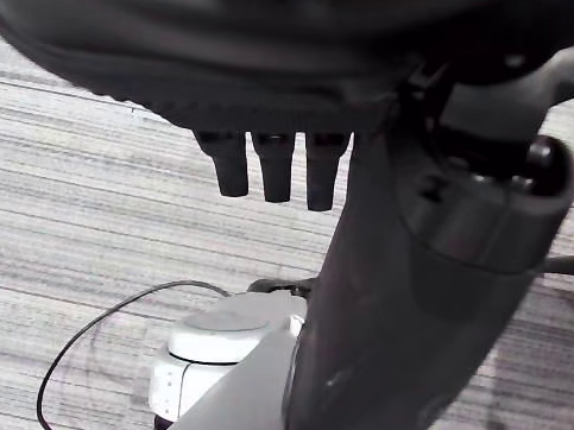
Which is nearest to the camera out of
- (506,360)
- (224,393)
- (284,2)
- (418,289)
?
(284,2)

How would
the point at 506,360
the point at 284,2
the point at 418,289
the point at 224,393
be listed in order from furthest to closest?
the point at 506,360, the point at 224,393, the point at 418,289, the point at 284,2

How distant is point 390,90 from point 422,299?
1.61 inches

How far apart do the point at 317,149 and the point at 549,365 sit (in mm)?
649

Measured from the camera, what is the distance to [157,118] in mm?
638

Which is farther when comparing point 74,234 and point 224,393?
point 74,234

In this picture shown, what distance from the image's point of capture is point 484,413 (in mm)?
542

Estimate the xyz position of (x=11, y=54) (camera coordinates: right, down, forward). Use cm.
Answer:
(-47.3, -27.7, 66.4)

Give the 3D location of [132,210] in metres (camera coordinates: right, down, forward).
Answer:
(-0.251, -0.006, 0.611)

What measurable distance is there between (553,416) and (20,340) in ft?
2.79

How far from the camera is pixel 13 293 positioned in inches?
23.37

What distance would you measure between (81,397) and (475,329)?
0.65 meters

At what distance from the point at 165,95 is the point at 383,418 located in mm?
89

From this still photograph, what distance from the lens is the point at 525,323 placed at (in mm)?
557

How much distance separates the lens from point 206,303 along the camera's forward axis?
57.5cm

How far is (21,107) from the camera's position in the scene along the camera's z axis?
25.44 inches

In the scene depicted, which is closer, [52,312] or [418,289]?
[418,289]

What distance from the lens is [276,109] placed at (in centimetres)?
6.7

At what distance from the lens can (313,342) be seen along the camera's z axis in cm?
9.8

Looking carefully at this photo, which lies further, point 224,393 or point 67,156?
point 67,156

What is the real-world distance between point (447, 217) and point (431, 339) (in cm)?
2.8

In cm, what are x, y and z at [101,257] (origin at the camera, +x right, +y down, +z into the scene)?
(-29.5, 6.9, 59.9)

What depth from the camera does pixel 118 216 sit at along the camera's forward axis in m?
0.61
